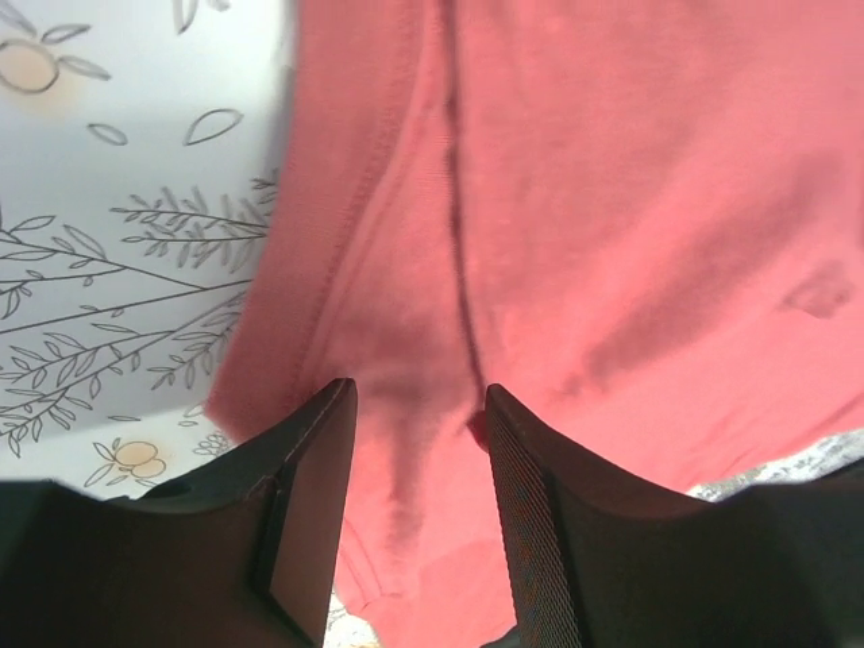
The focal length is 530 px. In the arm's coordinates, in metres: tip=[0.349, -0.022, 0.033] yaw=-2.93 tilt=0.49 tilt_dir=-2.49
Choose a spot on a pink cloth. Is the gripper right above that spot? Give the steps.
Pink cloth: pixel (586, 205)
Where the gripper would land: (395, 360)
Error right in the image ≈ 0.058 m
Error up in the image ≈ 0.041 m
Image right, in the arm's axes = (cos(yaw), sin(yaw)) = (cos(-2.93), sin(-2.93)) = (-0.978, -0.210)
Image up, in the arm's axes = (-sin(yaw), cos(yaw)) = (0.210, -0.978)
Move = error right × image right + error up × image up = 0.058 × (-0.978, -0.210) + 0.041 × (0.210, -0.978) = (-0.048, -0.052) m
Target = tip + move = (0.349, -0.022) + (-0.048, -0.052) = (0.301, -0.074) m
Distance to move = √((-0.048)² + (-0.052)²) = 0.071 m
Lined up (within 0.02 m)? 0.071 ≥ 0.02, so no
